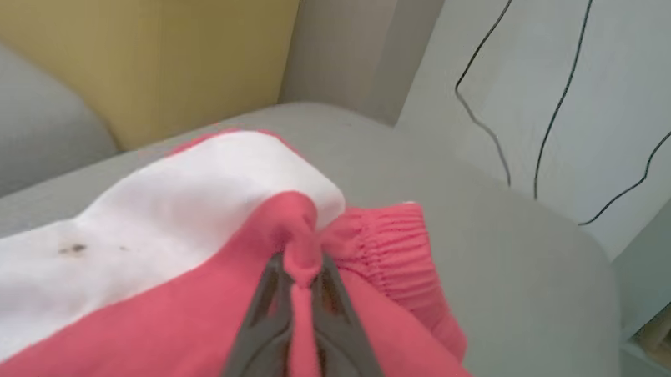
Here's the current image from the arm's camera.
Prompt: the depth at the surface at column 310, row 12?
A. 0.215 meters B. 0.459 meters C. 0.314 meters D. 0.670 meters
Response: D

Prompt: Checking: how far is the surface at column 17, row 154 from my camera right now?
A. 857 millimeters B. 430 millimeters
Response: B

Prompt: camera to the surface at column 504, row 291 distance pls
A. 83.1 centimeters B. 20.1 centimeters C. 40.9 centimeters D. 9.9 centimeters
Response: C

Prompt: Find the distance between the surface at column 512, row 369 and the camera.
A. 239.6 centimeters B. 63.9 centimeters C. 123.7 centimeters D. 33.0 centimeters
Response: D

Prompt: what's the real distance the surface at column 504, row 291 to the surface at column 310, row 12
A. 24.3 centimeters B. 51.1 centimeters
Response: B

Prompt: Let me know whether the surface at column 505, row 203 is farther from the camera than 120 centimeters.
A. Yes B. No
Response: B

